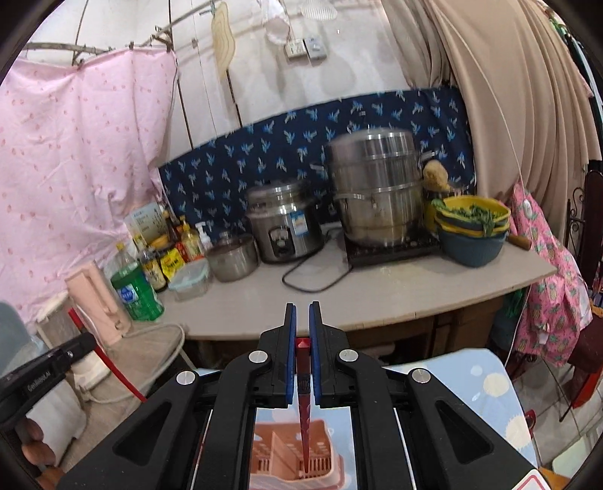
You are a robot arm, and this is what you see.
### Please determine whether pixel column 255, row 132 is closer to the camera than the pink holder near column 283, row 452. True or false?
False.

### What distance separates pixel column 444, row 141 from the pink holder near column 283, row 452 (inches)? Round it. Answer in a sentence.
Measured in 3D, the distance from pixel column 444, row 141 to the pink holder near column 283, row 452 is 40 inches.

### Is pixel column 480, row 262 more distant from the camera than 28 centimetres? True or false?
True.

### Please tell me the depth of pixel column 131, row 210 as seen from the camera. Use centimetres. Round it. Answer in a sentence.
Relative to the camera, pixel column 131, row 210 sits at a depth of 84 centimetres.

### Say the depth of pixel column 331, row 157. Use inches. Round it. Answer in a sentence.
From where the picture was taken, pixel column 331, row 157 is about 24 inches away.

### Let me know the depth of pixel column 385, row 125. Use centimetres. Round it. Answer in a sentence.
The camera is separated from pixel column 385, row 125 by 79 centimetres.

